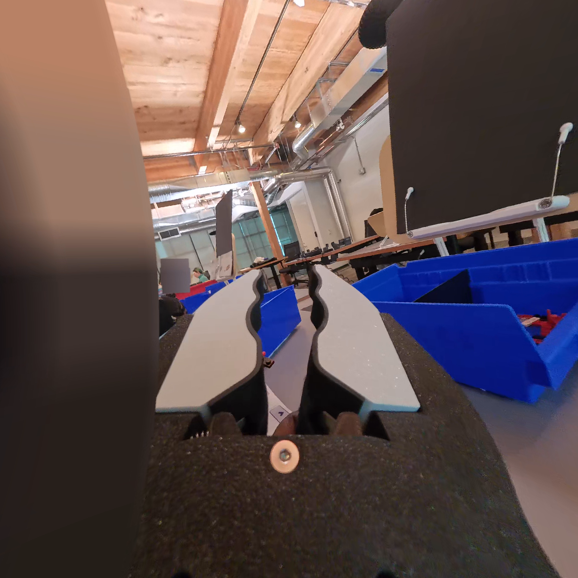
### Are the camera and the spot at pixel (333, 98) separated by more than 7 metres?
No

